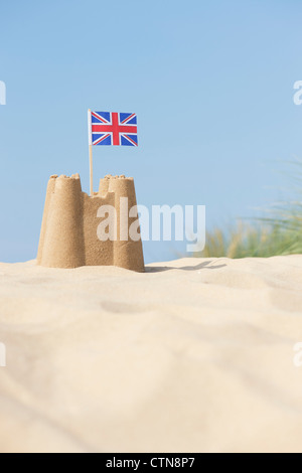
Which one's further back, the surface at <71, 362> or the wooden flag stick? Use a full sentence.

Of the surface at <71, 362> and the wooden flag stick, the more distant from the viewpoint is the wooden flag stick.

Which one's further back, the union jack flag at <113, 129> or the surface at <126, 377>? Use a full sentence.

Of the union jack flag at <113, 129> and the surface at <126, 377>, the more distant from the viewpoint is the union jack flag at <113, 129>.

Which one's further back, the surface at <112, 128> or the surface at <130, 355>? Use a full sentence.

Of the surface at <112, 128> and the surface at <130, 355>, the more distant from the viewpoint is the surface at <112, 128>.

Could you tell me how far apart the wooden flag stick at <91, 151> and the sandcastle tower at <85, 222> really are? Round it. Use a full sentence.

In the real scene, the wooden flag stick at <91, 151> and the sandcastle tower at <85, 222> are separated by 14 cm, point to point.

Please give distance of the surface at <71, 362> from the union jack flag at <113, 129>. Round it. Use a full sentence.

The 3D distance between the surface at <71, 362> and the union jack flag at <113, 129> comes to 62 cm.

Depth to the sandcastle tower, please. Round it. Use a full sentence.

Looking through the camera, the sandcastle tower is about 116 cm away.

